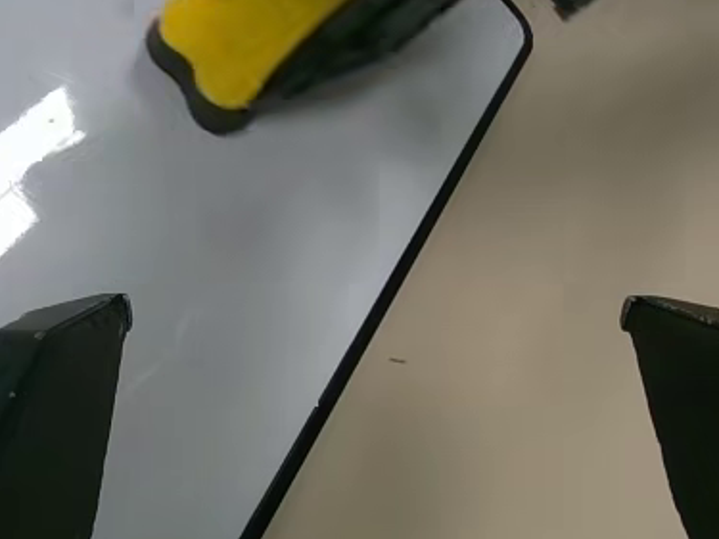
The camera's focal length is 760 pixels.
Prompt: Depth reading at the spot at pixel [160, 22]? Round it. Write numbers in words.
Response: Eight inches

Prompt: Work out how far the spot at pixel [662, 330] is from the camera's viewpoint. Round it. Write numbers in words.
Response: Four inches

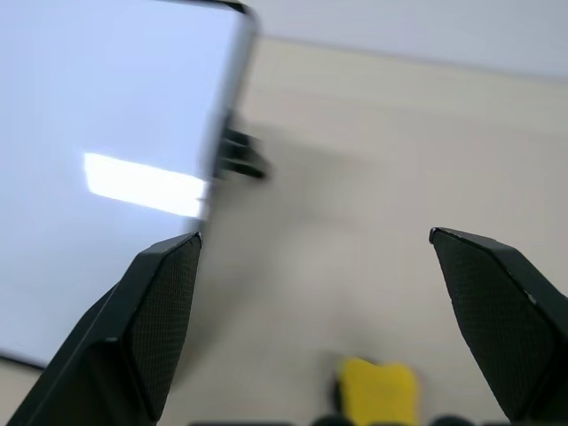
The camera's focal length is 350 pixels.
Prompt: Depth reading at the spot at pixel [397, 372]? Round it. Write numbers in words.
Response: Seven inches

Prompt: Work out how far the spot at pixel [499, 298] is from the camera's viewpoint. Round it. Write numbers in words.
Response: Three inches

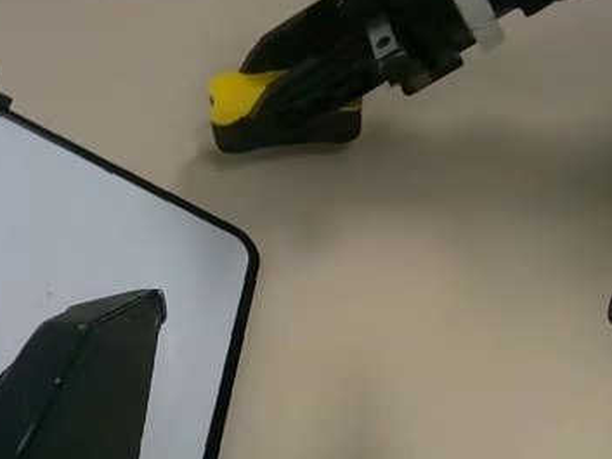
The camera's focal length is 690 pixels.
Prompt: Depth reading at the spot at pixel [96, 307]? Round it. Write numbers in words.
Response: Four inches

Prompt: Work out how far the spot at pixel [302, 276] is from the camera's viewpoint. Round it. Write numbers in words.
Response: Eleven inches

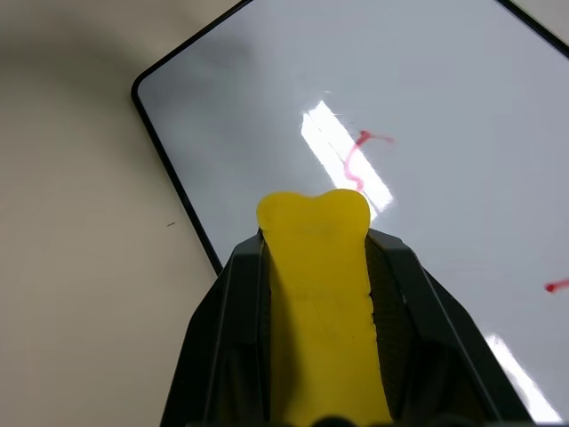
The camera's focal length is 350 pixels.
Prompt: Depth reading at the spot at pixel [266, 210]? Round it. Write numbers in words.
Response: Four inches

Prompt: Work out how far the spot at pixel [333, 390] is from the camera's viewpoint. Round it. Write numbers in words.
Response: Three inches

